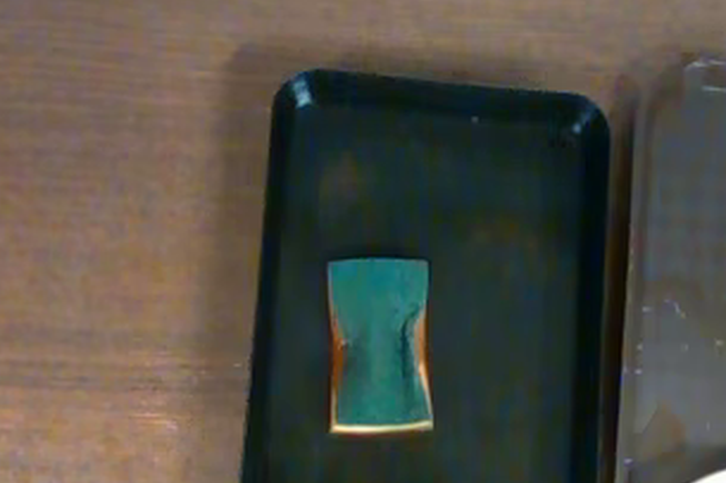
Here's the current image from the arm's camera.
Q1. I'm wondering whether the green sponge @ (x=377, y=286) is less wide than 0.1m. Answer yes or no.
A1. yes

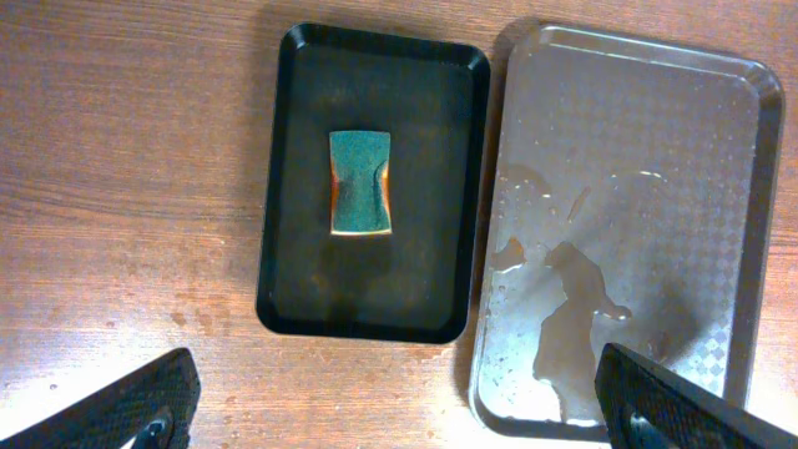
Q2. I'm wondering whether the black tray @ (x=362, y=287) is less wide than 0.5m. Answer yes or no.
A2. yes

